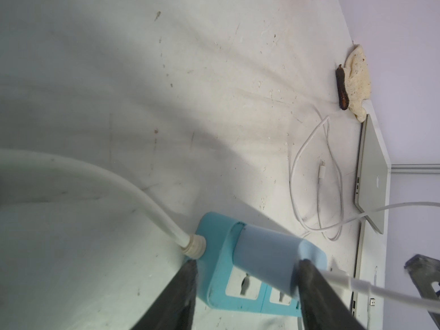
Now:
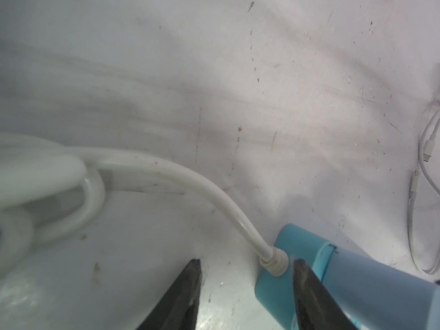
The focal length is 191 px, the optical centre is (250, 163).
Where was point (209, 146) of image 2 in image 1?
[124, 150]
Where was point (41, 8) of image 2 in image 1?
out of view
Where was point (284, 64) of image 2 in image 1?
[196, 70]
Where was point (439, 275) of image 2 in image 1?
[343, 233]
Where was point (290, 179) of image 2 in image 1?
[211, 173]
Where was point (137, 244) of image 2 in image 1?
[47, 254]
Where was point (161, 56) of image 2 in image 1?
[56, 62]
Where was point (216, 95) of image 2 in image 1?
[126, 100]
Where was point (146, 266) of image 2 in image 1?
[60, 274]
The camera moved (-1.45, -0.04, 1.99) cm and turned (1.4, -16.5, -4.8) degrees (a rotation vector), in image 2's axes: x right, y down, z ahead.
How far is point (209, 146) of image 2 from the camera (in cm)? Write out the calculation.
Match in image 1: (124, 150)
Lens distortion: small
Corrected for the turn = (124, 150) rotated by (-1.4, 16.5, 4.8) degrees = (193, 149)
Shift in x = 193 − 209 = -16 px
Pixels from centre = 193 − 250 = -57 px
Depth = (focal length × move right − pixels from centre × move ahead) ÷ shift = (191 × (-1.45) − (-57) × 1.99) ÷ (-16) = (-276.95 − (-113.43)) ÷ (-16) = -163.52 ÷ (-16) = 10.2 cm
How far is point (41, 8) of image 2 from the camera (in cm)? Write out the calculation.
Match in image 1: out of view, so can't triangulate
Estimated depth ≈ 6.8 cm
